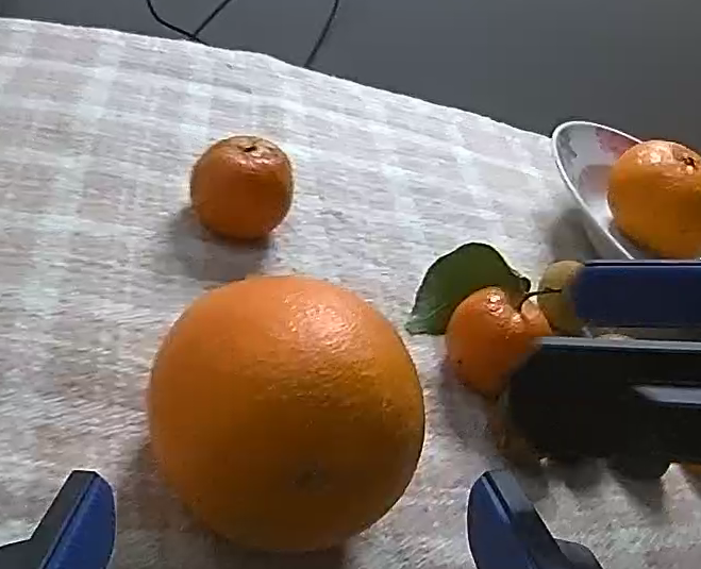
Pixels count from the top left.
Q1. what is distance of the spot at pixel <10, 5> to the camera
A1. Roughly 54cm

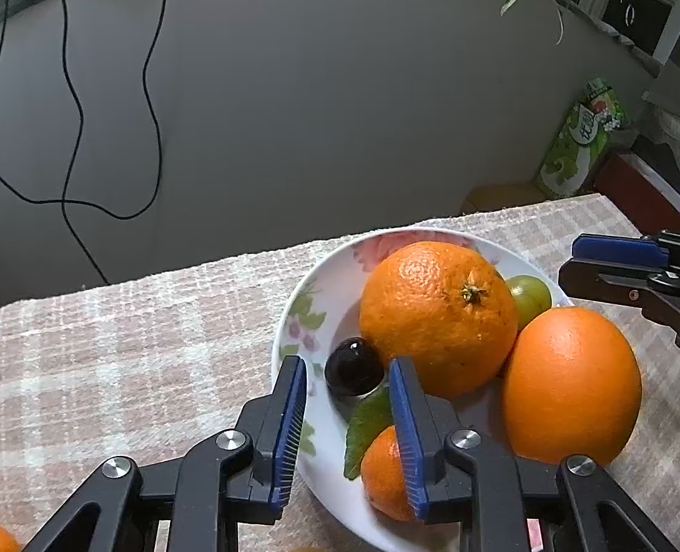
Q2. what is distance of the spot at pixel <452, 350> to the camera
A2. Roughly 14cm

